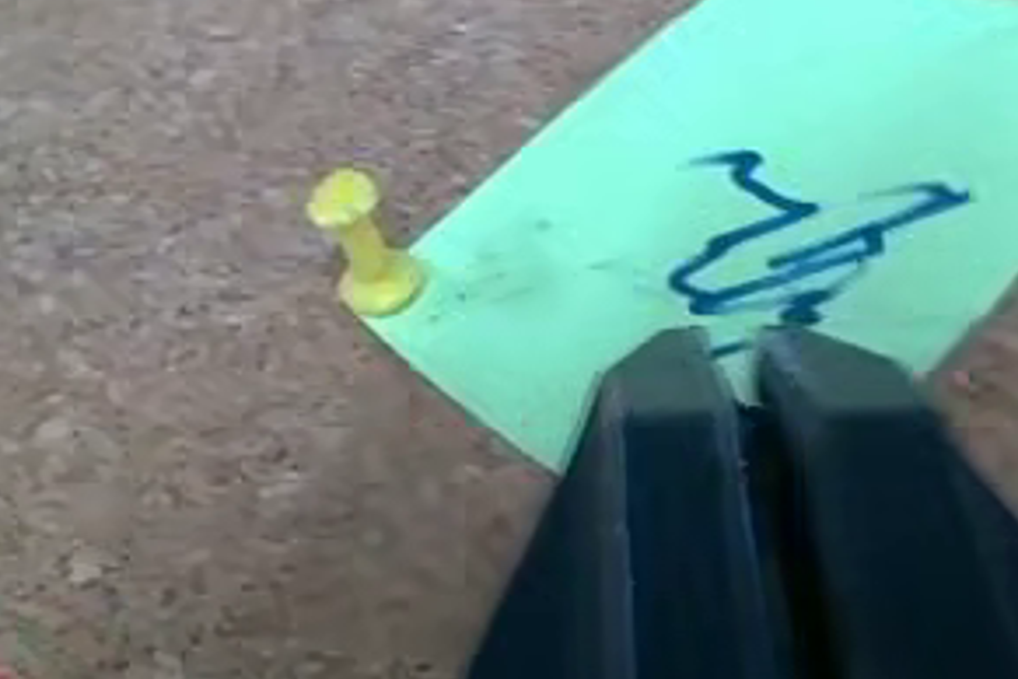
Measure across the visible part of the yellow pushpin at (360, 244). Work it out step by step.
Actual span: about 1.4 cm
Edge pixels: (324, 180), (396, 309)
Span in pixels = sqrt((396 - 324)^2 + (309 - 180)^2) = 148 px
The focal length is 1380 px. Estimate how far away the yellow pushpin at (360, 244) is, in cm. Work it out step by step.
Depth = focal length * actual span / span in pixels = 1380 * 1.4 / 148 = 13.1 cm
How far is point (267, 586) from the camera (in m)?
0.11
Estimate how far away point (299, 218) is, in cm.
13.9
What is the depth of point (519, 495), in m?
0.12
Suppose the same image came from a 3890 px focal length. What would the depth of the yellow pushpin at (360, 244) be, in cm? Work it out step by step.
Depth = focal length * actual span / span in pixels = 3890 * 1.4 / 148 = 36.8 cm
